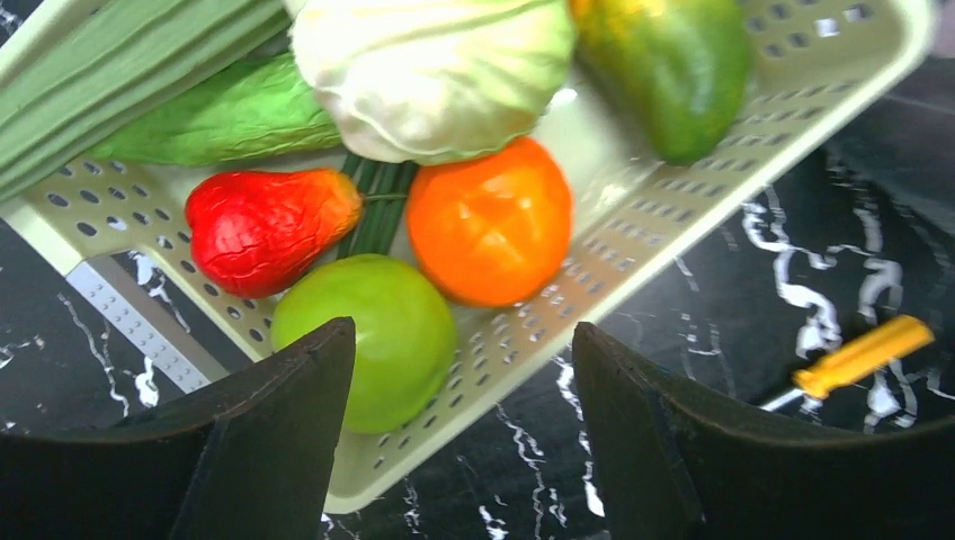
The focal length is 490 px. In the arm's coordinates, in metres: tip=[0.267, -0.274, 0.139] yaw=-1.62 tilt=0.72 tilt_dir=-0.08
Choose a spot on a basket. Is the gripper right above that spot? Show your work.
Basket: pixel (840, 47)
Going straight down, the gripper lands at: (459, 291)
Error right in the image ≈ 0.150 m
Error up in the image ≈ 0.100 m
Image right, in the arm's axes = (cos(yaw), sin(yaw)) = (cos(-1.62), sin(-1.62)) = (-0.049, -0.999)
Image up, in the arm's axes = (-sin(yaw), cos(yaw)) = (0.999, -0.049)
Move = error right × image right + error up × image up = 0.150 × (-0.049, -0.999) + 0.100 × (0.999, -0.049) = (0.093, -0.155) m
Goal = tip + move = (0.267, -0.274) + (0.093, -0.155) = (0.360, -0.429) m
Length of the move = √(0.093² + (-0.155)²) = 0.181 m
Lined up (within 0.02 m)? 0.181 ≥ 0.02, so no
